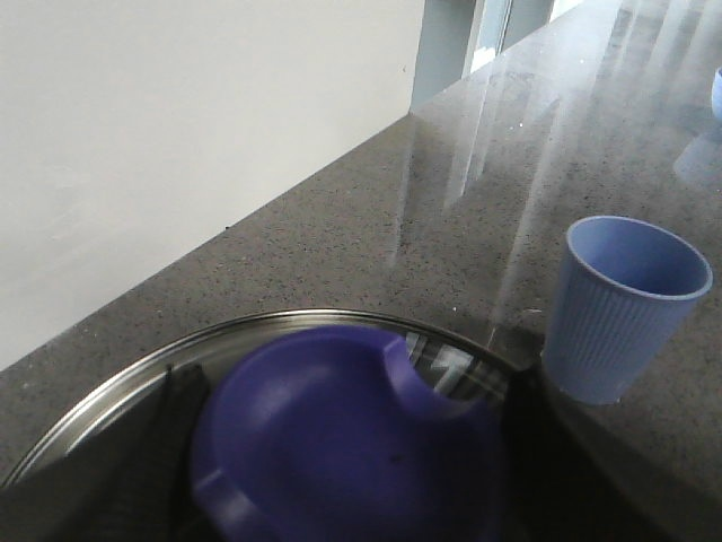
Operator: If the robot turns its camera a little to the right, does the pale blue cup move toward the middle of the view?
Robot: yes
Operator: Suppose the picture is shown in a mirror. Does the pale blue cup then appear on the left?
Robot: yes
